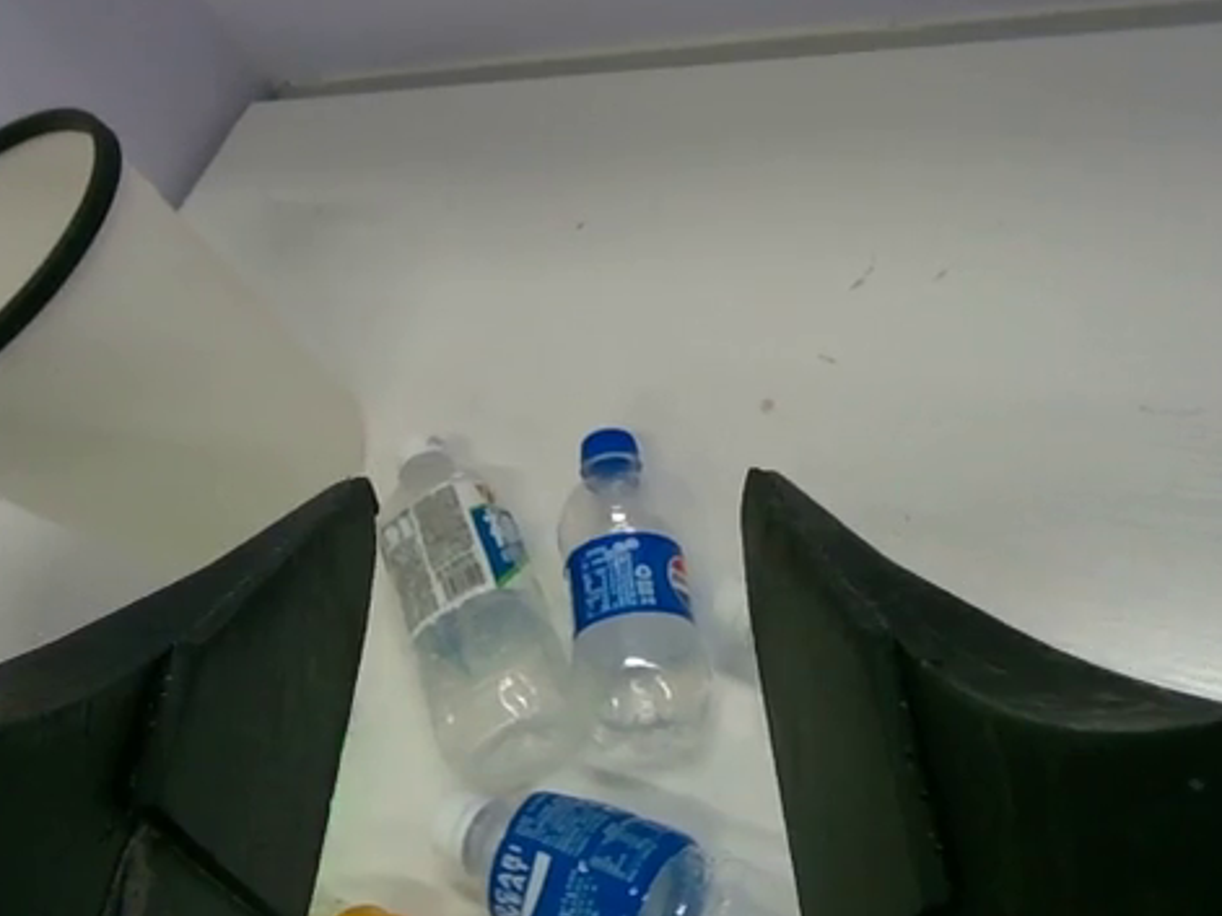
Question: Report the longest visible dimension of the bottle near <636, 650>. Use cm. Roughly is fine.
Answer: 16cm

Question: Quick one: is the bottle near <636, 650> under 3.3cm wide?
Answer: no

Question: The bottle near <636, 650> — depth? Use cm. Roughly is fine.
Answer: 44cm

